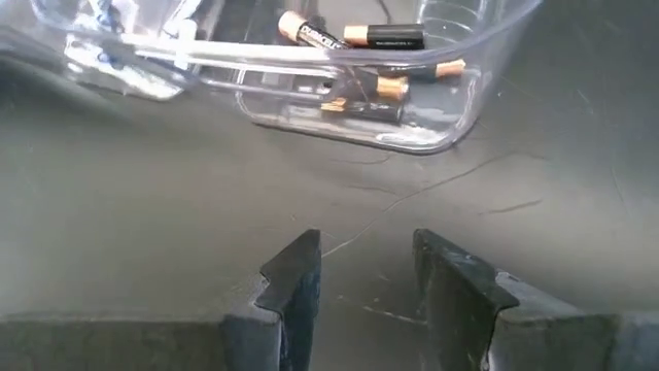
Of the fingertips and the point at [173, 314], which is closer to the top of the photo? The fingertips are closer to the top edge than the point at [173, 314].
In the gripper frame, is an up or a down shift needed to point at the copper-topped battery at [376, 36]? The gripper should go up.
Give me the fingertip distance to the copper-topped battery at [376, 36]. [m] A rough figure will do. Looks like 0.13 m.
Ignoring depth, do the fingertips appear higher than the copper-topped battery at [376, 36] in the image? No.
